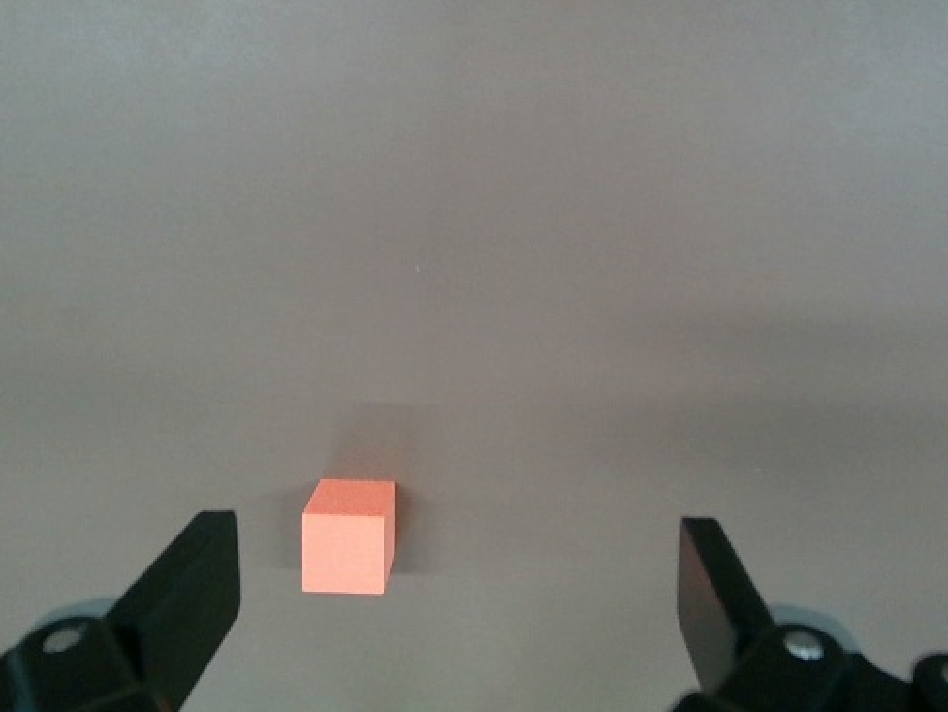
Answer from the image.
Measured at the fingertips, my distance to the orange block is 422 mm.
